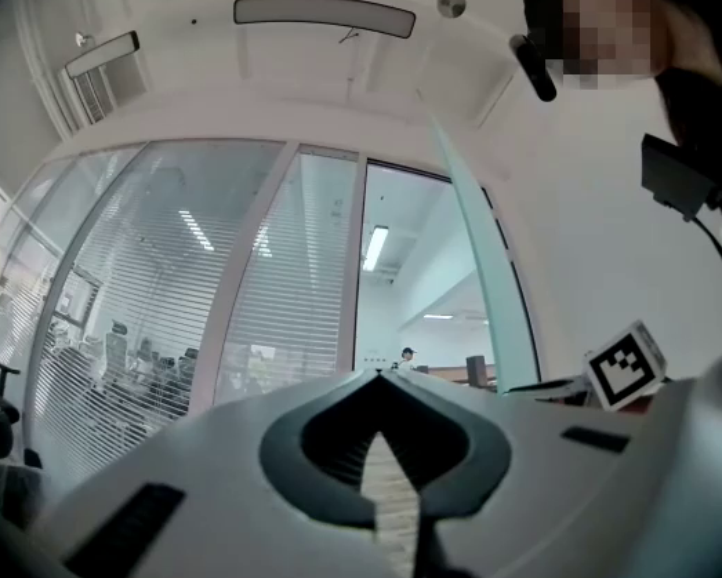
depth reading for the point at (380, 232): 2.777m
the point at (515, 250) camera depth: 1.049m
the point at (238, 100) depth (from camera): 1.282m
Euclidean the point at (238, 100)–the point at (554, 395): 2.478m
the point at (349, 184) distance from lens: 1.047m
